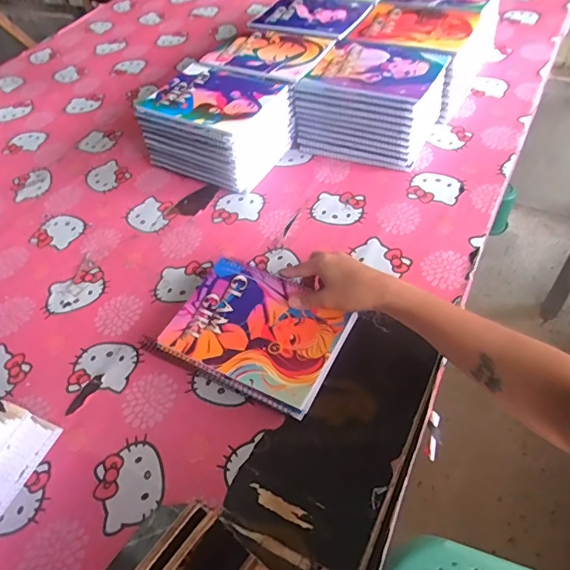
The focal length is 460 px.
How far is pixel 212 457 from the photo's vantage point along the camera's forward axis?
19.27 inches

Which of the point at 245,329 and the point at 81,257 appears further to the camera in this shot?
the point at 81,257

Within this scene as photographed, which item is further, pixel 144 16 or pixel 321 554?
pixel 144 16

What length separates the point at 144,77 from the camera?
3.570 feet

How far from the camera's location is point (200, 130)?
0.703 meters

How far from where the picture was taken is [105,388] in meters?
0.556

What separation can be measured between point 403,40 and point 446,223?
363 mm

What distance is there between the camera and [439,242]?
0.652 m

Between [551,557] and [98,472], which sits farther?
[551,557]

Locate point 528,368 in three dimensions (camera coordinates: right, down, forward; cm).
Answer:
(23.0, 7.9, 43.3)

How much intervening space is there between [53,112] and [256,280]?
745 millimetres

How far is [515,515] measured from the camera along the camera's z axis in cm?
122.2

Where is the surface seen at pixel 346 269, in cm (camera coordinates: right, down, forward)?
(6.9, -1.8, 51.8)

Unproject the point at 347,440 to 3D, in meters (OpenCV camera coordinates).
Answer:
(0.067, 0.165, 0.487)

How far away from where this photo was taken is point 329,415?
50.6 cm

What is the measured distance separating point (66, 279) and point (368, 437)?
1.588ft

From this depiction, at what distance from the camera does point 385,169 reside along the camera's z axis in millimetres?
773

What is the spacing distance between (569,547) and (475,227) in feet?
3.283

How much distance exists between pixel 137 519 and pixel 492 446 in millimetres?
1119

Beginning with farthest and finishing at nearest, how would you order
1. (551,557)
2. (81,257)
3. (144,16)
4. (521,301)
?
(521,301) → (144,16) → (551,557) → (81,257)

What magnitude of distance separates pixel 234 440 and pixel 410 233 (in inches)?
14.94

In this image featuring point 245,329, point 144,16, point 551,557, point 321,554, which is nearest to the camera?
point 321,554

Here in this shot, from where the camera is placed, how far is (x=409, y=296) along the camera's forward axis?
479mm
